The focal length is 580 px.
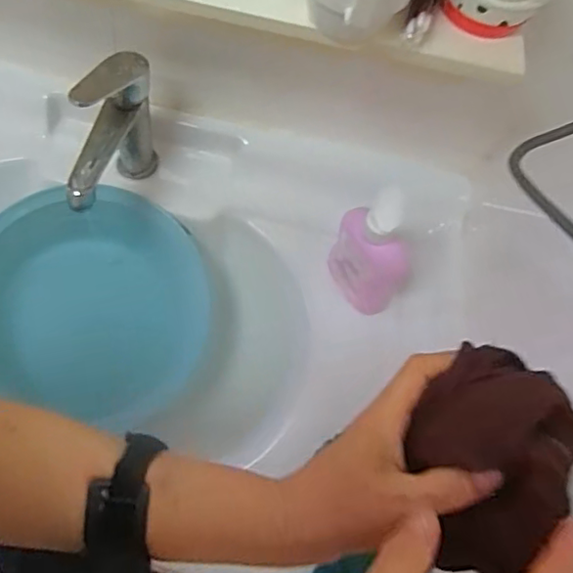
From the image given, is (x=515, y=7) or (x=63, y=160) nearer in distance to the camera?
(x=515, y=7)

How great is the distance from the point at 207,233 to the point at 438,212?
27.0cm

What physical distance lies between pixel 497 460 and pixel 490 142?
0.407m

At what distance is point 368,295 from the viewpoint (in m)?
0.682

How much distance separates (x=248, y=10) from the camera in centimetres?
41.4

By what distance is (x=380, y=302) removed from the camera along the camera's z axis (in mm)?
682

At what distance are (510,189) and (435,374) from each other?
38.0 centimetres

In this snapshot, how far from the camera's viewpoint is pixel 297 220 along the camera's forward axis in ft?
2.294

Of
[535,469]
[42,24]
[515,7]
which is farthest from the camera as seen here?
[42,24]

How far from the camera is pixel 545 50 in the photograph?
1.851 ft

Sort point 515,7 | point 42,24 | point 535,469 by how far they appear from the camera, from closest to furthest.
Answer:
point 535,469 → point 515,7 → point 42,24

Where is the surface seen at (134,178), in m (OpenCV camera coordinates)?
(-0.193, -0.137, 0.694)

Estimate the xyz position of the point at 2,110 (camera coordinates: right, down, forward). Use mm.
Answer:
(-373, -229, 680)

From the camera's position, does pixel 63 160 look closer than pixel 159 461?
No

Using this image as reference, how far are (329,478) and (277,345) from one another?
33.4 centimetres

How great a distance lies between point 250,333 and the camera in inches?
27.17

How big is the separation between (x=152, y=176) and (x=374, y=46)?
1.190 ft

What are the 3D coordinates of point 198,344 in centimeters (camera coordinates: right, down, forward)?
(-10.6, 6.1, 68.7)

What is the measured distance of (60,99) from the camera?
67.2 centimetres

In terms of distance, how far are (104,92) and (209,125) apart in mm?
200

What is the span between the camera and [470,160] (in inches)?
26.46

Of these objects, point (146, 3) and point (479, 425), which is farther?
point (146, 3)

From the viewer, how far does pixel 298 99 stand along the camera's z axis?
25.56 inches
